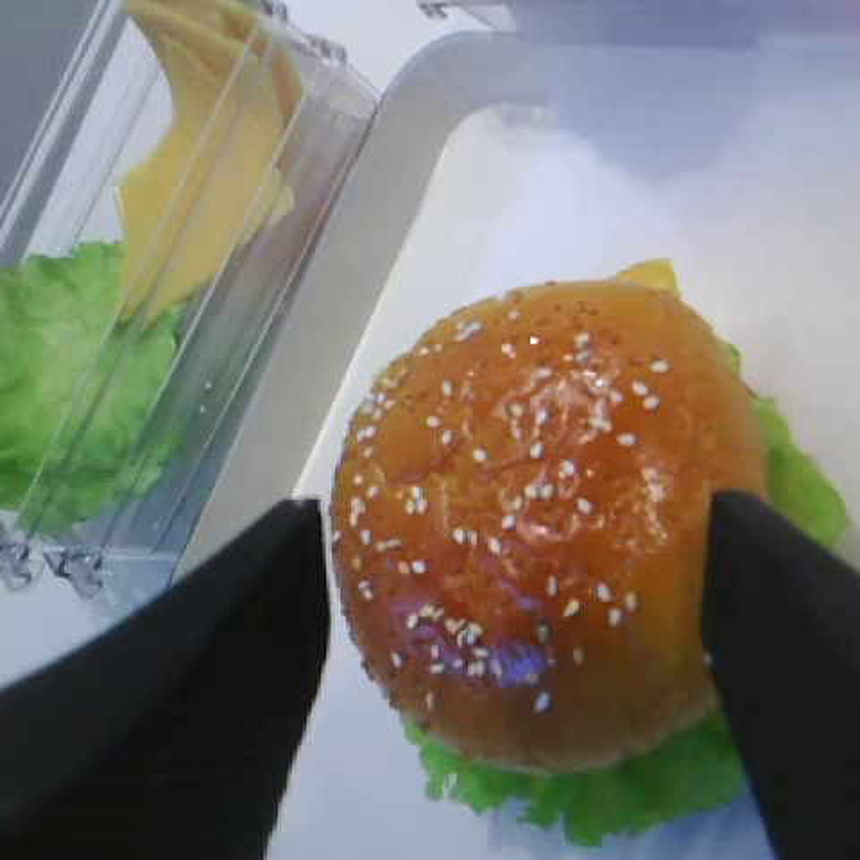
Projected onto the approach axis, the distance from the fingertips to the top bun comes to 1.0 inches.
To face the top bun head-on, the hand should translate 0.2 inches to the right and 0.3 inches up.
